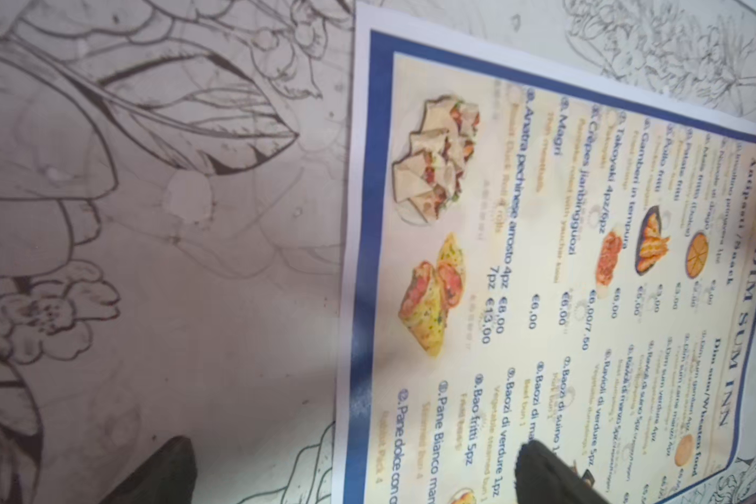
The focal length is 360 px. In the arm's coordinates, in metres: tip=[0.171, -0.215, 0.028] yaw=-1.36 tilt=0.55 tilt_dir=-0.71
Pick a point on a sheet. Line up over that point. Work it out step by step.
Sheet: pixel (563, 208)
Going straight down, the gripper lands at: (327, 414)
Error right in the picture ≈ 0.103 m
Error up in the picture ≈ 0.060 m
Picture right, in the arm's axes = (cos(yaw), sin(yaw)) = (cos(-1.36), sin(-1.36)) = (0.209, -0.978)
Picture up, in the arm's axes = (-sin(yaw), cos(yaw)) = (0.978, 0.209)
Move = error right · picture right + error up · picture up = 0.103 · (0.209, -0.978) + 0.060 · (0.978, 0.209) = (0.080, -0.088) m
New position = tip + move = (0.171, -0.215) + (0.080, -0.088) = (0.251, -0.303) m
Distance to move = √(0.080² + (-0.088)²) = 0.119 m
Lined up before moving (within 0.02 m)? 0.119 ≥ 0.02, so no
